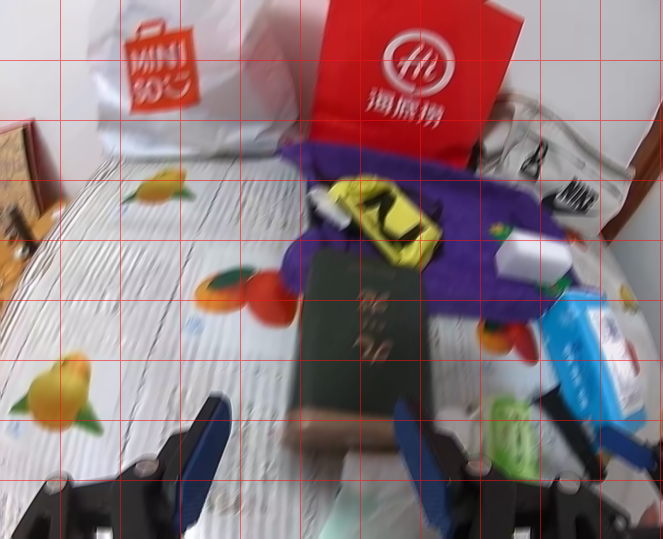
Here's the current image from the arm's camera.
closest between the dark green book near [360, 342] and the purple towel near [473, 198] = the dark green book
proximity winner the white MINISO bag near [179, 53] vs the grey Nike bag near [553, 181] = the white MINISO bag
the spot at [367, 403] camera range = 15.2 centimetres
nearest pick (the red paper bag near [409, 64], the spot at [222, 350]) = the spot at [222, 350]
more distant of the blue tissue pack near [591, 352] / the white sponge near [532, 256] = the white sponge
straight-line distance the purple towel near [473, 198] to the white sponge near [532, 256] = 14.8 centimetres
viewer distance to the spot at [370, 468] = 15.8 centimetres
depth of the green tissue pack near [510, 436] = 18.8 centimetres
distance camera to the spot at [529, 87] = 43.3 centimetres
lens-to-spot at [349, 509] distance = 15.4 centimetres
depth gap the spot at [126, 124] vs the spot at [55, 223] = 4.1 centimetres
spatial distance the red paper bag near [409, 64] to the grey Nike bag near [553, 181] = 27.5 centimetres
